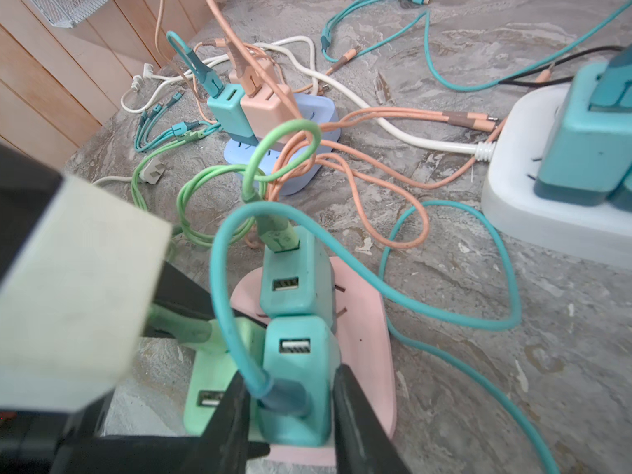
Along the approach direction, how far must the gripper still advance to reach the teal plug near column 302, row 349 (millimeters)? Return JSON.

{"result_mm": 11}

